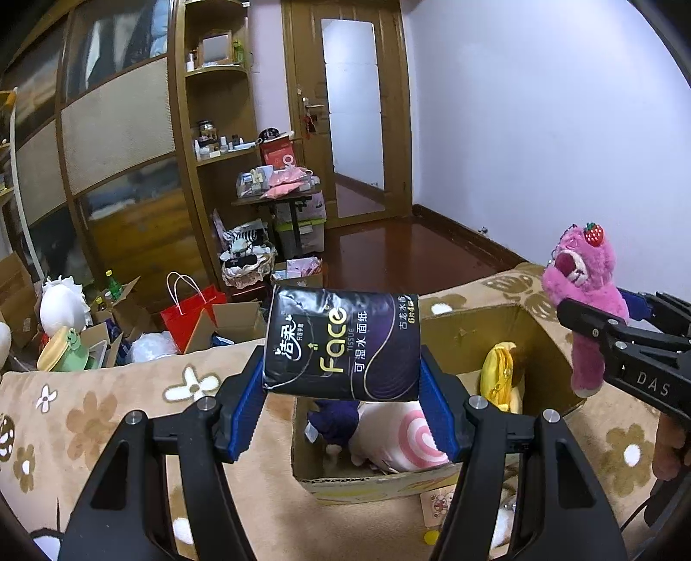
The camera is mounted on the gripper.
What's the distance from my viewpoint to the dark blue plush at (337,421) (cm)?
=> 20 cm, roughly.
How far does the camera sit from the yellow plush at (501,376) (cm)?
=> The depth is 21 cm.
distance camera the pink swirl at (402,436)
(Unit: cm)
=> About 16 cm.
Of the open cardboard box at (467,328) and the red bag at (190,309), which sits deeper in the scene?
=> It's the red bag.
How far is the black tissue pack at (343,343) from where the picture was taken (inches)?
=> The black tissue pack at (343,343) sits about 4 in away.
